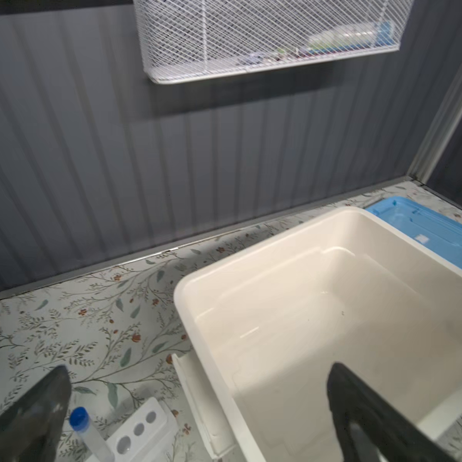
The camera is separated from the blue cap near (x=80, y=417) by 23.3cm.
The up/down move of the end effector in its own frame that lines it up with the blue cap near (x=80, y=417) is 15.8cm down.
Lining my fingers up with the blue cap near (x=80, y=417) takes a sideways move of 10.5cm left.
